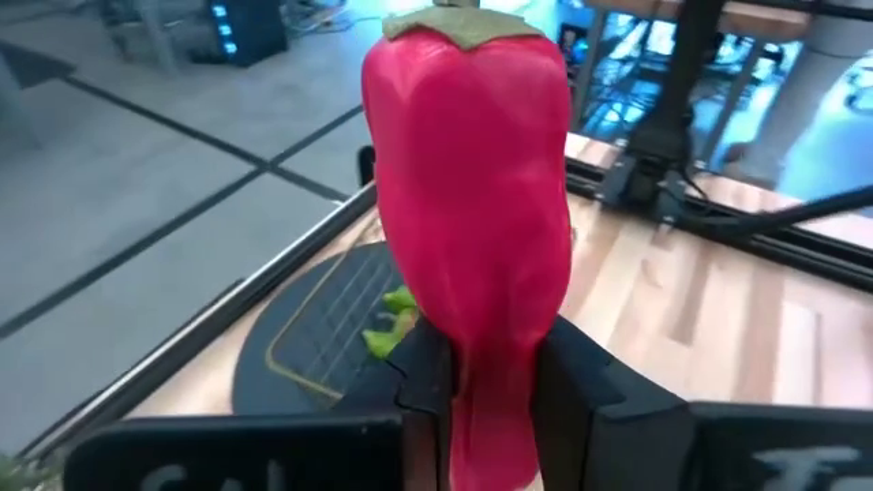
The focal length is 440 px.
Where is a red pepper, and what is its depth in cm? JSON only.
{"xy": [471, 205], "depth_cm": 7.6}
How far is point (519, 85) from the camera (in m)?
0.069
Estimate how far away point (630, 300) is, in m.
0.579
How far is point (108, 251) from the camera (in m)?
1.833
